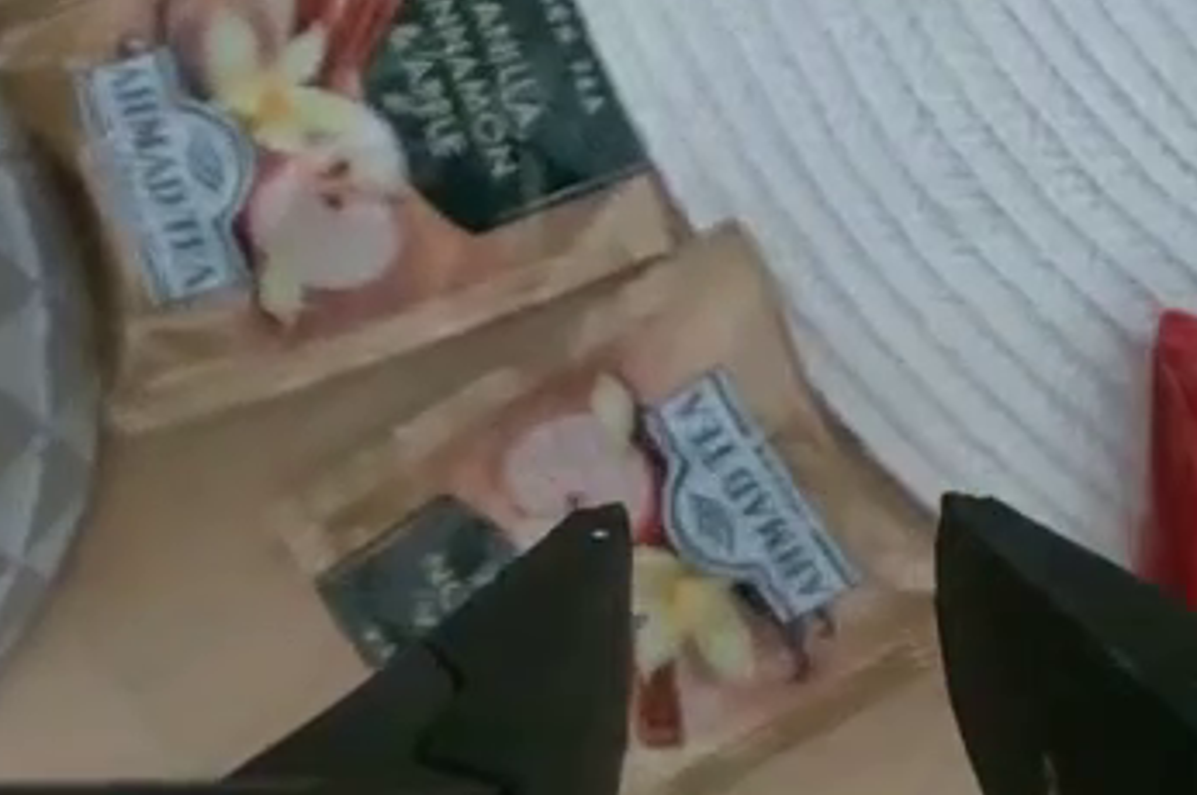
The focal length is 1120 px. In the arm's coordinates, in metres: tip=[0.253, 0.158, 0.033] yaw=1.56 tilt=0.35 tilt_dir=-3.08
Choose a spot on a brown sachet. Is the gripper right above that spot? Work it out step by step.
Brown sachet: at (724, 592)
Going straight down, the gripper lands at: (758, 489)
Offset right in the picture ≈ -0.004 m
Offset up in the picture ≈ -0.013 m
Picture right, in the arm's axes = (cos(yaw), sin(yaw)) = (cos(1.56), sin(1.56)) = (0.011, 1.000)
Picture up, in the arm's axes = (-sin(yaw), cos(yaw)) = (-1.000, 0.011)
Move = offset right × picture right + offset up × picture up = -0.004 × (0.011, 1.000) + (-0.013) × (-1.000, 0.011) = (0.013, -0.004) m
New position = tip + move = (0.253, 0.158) + (0.013, -0.004) = (0.266, 0.154) m
Distance to move = √(0.013² + (-0.004)²) = 0.014 m
Lined up (within 0.02 m)? 0.014 < 0.02, so yes
